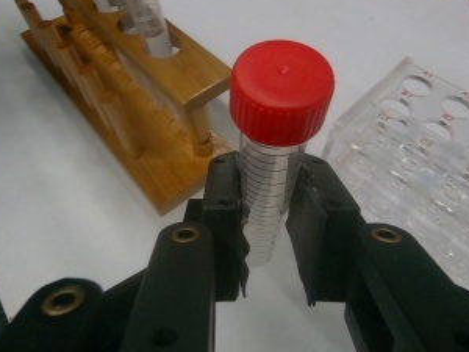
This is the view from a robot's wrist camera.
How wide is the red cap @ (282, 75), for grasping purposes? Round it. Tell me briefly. The red cap @ (282, 75): about 2 centimetres.
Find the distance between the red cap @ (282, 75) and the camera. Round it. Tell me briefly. 6 centimetres from the camera.
